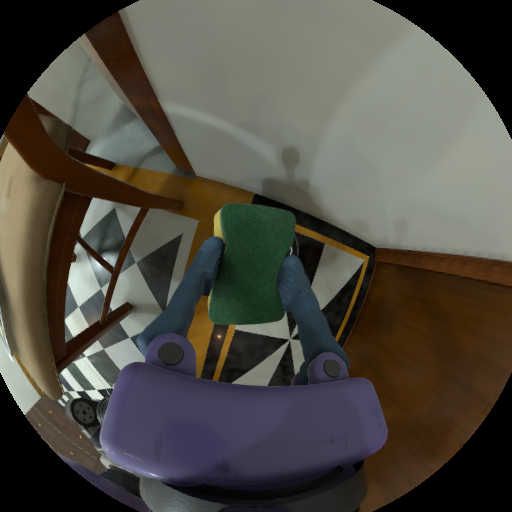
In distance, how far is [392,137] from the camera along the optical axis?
0.357ft

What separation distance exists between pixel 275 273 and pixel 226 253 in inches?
1.61

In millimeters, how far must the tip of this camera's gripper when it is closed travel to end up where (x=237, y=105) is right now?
193

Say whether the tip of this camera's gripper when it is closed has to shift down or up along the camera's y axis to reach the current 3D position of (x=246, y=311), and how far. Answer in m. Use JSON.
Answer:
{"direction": "down", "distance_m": 0.038}

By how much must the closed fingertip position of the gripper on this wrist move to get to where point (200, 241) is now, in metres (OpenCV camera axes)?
(-0.164, -0.049, 0.356)

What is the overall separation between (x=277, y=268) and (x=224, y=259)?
0.041m

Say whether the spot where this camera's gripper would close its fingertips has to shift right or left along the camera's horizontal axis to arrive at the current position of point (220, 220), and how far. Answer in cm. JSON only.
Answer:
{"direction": "left", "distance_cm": 2.2}

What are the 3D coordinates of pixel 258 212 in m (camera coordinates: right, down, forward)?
(0.002, -0.033, 0.127)

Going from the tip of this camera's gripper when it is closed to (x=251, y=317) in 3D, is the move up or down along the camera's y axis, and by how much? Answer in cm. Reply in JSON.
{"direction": "down", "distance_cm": 4.4}

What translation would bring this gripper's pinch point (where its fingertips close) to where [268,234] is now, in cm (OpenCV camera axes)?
(1.3, -2.2, -0.5)

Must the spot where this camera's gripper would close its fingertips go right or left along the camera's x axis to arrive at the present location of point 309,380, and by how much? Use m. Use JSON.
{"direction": "right", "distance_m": 0.026}

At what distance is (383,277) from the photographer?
1.734 feet

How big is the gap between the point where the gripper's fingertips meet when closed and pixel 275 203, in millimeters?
419

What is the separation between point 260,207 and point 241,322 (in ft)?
0.300

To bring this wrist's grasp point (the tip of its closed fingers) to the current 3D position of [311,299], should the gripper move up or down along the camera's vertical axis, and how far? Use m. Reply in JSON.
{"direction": "down", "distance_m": 0.022}

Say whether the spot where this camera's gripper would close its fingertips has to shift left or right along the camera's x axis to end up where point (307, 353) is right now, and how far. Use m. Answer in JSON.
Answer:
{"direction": "right", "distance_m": 0.031}

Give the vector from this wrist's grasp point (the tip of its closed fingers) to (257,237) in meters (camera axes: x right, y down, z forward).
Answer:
(0.005, -0.019, -0.007)

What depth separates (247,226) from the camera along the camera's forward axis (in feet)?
0.408

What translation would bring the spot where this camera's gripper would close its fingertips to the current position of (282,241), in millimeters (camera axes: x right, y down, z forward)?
(25, -17, -2)

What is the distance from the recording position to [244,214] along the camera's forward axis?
0.123 m
